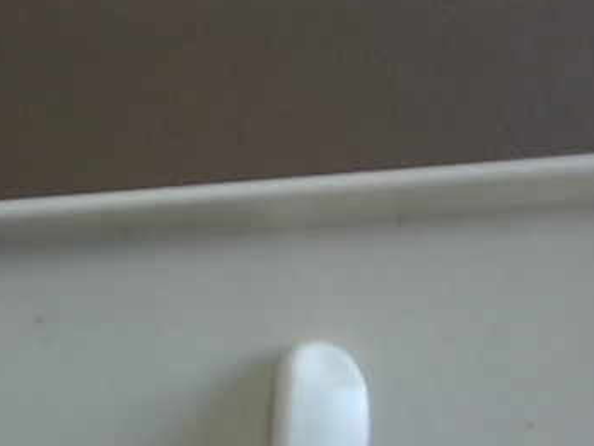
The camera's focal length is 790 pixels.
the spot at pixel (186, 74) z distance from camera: 14.7 centimeters.
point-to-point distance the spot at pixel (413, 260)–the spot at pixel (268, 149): 3.4 centimeters.
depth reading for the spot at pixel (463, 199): 14.9 centimeters.
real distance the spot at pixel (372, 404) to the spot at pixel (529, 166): 5.3 centimeters.
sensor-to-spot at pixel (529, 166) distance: 14.9 centimeters.
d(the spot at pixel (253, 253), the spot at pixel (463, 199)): 4.0 centimeters.
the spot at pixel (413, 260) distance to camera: 15.1 centimeters.
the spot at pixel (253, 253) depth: 14.8 centimeters.
